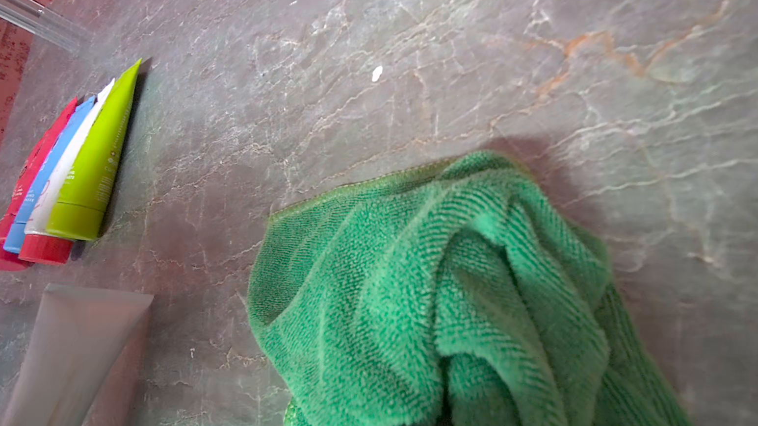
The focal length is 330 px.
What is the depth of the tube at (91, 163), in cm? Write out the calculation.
Real span: about 12.4 cm
Opposite edges: (70, 238), (113, 87)
Span in pixels = sqrt((113 - 70)^2 + (238 - 87)^2) = 157 px
Depth = focal length * real span / span in pixels = 330 * 12.4 / 157 = 26.1 cm
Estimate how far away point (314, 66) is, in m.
0.193
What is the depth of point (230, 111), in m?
0.223
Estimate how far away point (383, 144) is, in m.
0.159
